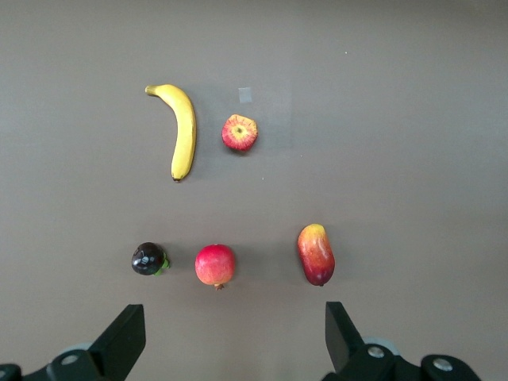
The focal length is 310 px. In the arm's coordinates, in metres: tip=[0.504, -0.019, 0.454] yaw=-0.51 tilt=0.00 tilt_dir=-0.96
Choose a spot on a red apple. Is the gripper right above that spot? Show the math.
Red apple: at (240, 128)
Spot straight below the gripper: (251, 204)
Offset right in the image ≈ -0.014 m
Offset up in the image ≈ 0.144 m
Image right, in the arm's axes = (cos(yaw), sin(yaw)) = (cos(-0.51), sin(-0.51)) = (0.873, -0.488)
Image up, in the arm's axes = (-sin(yaw), cos(yaw)) = (0.488, 0.873)
Move = offset right × image right + offset up × image up = -0.014 × (0.873, -0.488) + 0.144 × (0.488, 0.873) = (0.058, 0.133) m
New position = tip + move = (0.504, -0.019) + (0.058, 0.133) = (0.562, 0.114) m
Distance to move = √(0.058² + 0.133²) = 0.145 m
Lined up (within 0.02 m)? 0.145 ≥ 0.02, so no
